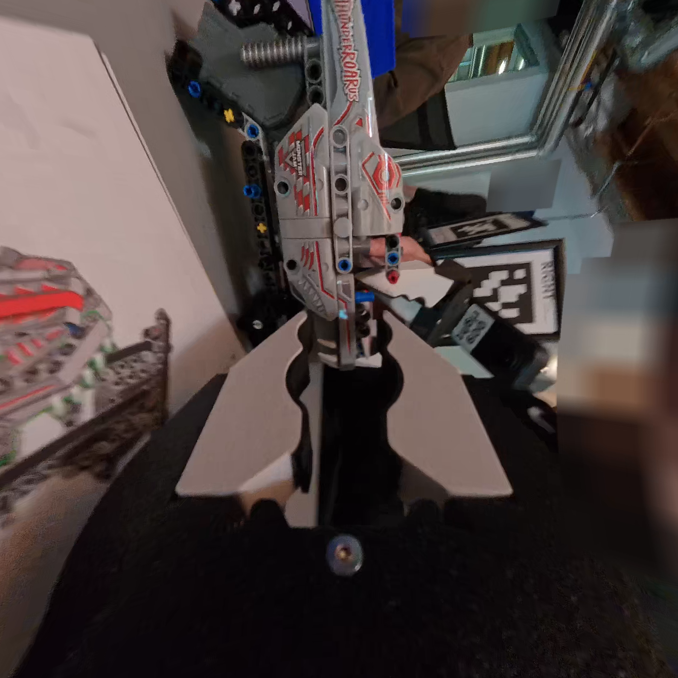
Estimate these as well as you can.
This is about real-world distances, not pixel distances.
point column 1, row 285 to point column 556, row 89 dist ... 434.6 centimetres
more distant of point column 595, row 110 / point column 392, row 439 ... point column 595, row 110
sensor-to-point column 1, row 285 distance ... 7.2 centimetres
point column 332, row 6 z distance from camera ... 11.3 centimetres
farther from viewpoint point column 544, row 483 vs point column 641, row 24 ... point column 641, row 24
